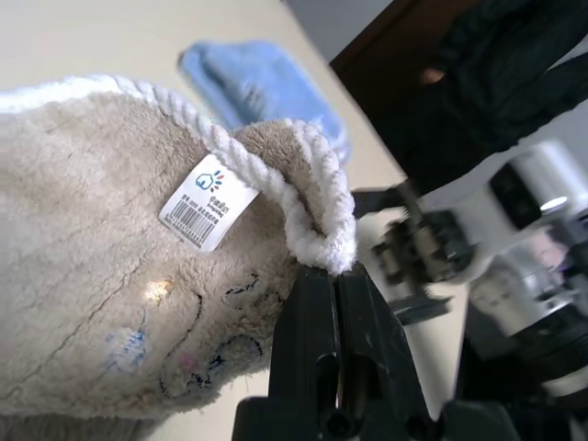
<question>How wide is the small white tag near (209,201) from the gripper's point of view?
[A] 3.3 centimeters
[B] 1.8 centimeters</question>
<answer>A</answer>
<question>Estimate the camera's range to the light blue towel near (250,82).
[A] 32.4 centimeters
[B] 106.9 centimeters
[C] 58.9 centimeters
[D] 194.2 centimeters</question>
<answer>A</answer>
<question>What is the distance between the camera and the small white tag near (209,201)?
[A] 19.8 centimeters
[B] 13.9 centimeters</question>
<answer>B</answer>
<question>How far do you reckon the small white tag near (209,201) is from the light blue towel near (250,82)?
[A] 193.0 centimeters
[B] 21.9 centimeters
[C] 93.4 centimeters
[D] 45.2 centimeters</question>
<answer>B</answer>
